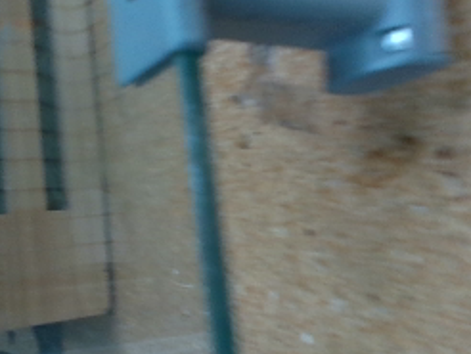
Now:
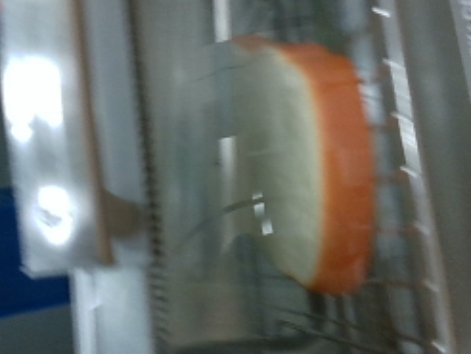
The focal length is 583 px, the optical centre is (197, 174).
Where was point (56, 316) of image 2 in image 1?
out of view
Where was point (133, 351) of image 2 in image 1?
out of view
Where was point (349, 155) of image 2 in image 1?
out of view
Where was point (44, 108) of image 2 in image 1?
out of view
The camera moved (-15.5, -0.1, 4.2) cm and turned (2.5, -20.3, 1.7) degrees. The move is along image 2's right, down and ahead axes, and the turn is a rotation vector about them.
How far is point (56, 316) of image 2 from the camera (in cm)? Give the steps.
Match in image 1: out of view, so can't triangulate
Depth by eye ≈ 54.6 cm
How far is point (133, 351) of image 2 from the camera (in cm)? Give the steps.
Match in image 1: out of view, so can't triangulate
Depth by eye ≈ 18.3 cm
